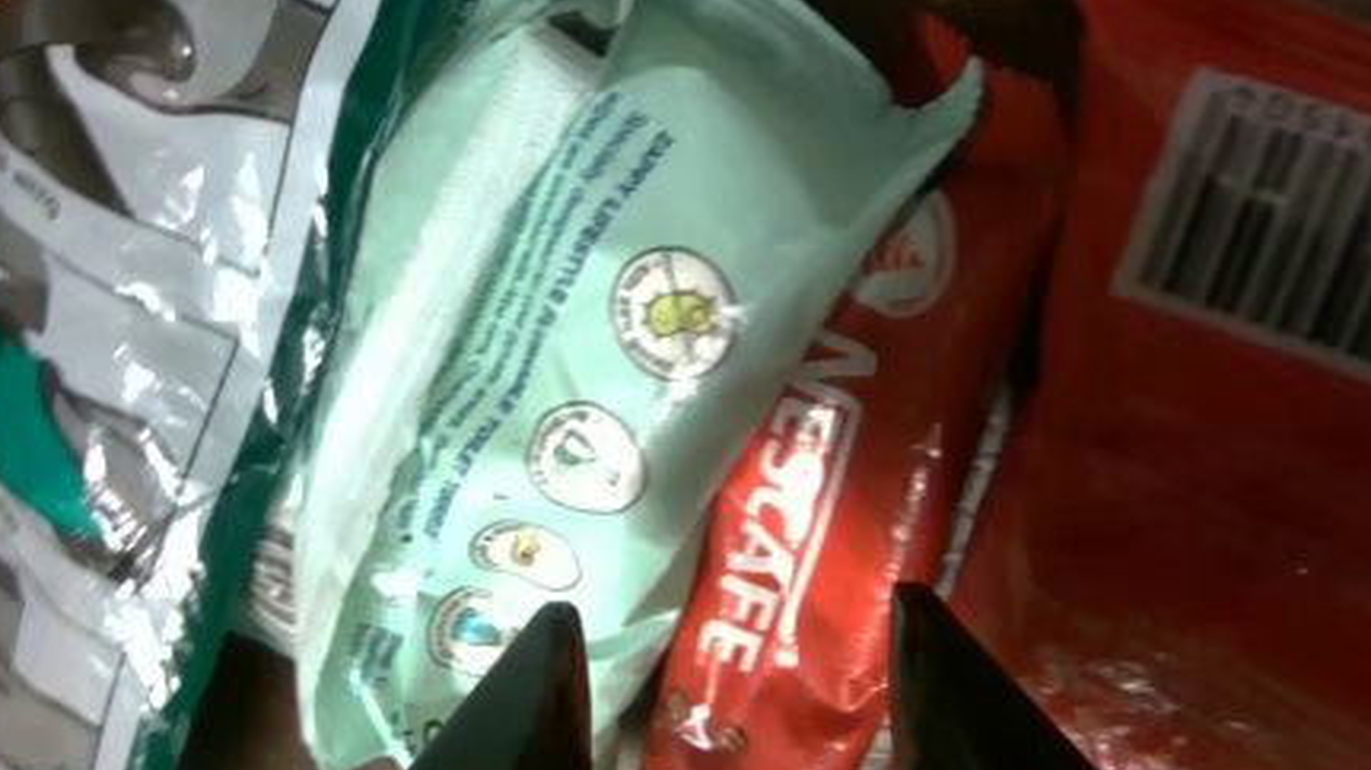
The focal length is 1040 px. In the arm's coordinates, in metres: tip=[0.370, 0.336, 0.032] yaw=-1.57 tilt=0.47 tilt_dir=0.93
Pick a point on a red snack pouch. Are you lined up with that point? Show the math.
Red snack pouch: at (838, 494)
Spot straight below the gripper: (788, 589)
Error right in the image: about 0.005 m
Error up in the image: about 0.012 m
Image right, in the arm's axes = (cos(yaw), sin(yaw)) = (cos(-1.57), sin(-1.57)) = (0.001, -1.000)
Image up, in the arm's axes = (-sin(yaw), cos(yaw)) = (1.000, 0.001)
Move = error right * image right + error up * image up = 0.005 * (0.001, -1.000) + 0.012 * (1.000, 0.001) = (0.012, -0.005) m
New position = tip + move = (0.370, 0.336) + (0.012, -0.005) = (0.382, 0.331) m
Distance to move = sqrt(0.012^2 + (-0.005)^2) = 0.013 m
Lined up (within 0.02 m)? 0.013 < 0.02, so yes
